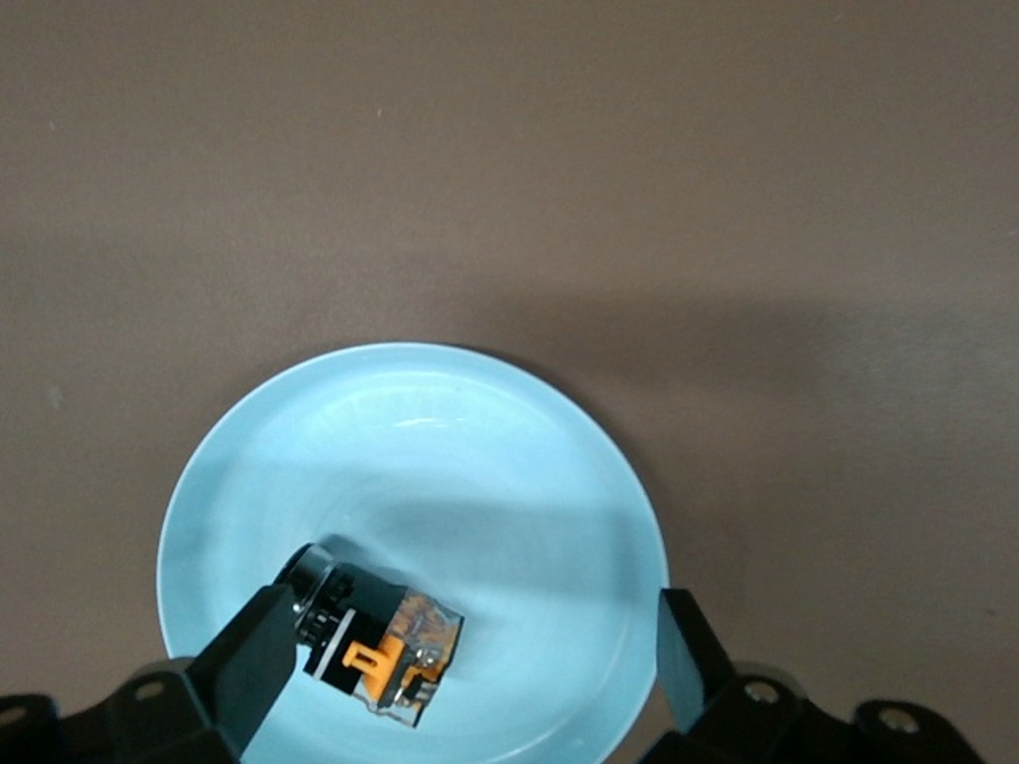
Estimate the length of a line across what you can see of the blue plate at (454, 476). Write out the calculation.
Physical size ≈ 18.4 cm
Edge pixels: (160, 553), (663, 553)
Size in pixels = 663 - 160 = 503 px
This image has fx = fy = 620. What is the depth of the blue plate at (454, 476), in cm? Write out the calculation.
Depth = focal length · physical size / size in pixels = 620 · 18.4 / 503 = 22.7 cm
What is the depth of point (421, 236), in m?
0.227
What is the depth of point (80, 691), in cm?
25.1
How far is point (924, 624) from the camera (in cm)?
23.4
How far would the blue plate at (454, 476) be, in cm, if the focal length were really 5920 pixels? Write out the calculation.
Depth = focal length · physical size / size in pixels = 5920 · 18.4 / 503 = 216.6 cm
